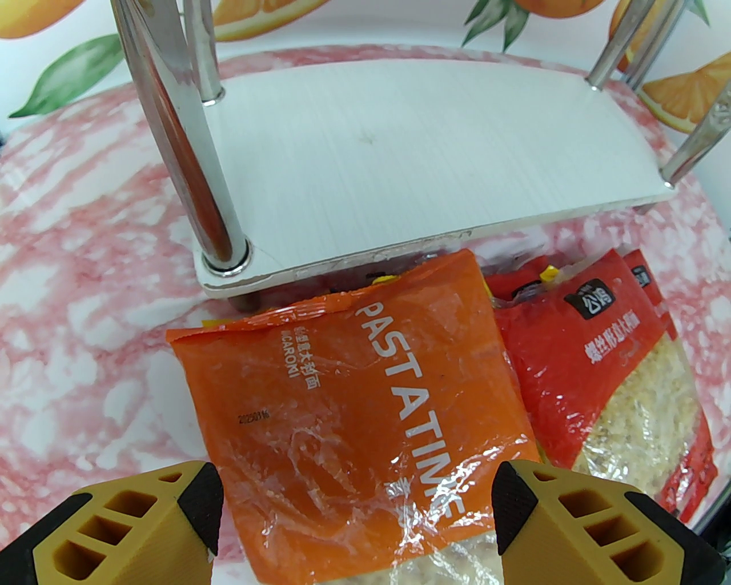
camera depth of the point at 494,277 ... 27.0 cm.
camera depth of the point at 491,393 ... 17.1 cm.
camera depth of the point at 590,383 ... 19.2 cm.
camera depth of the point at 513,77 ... 33.1 cm.
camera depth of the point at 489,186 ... 25.6 cm.
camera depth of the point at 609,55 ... 31.3 cm.
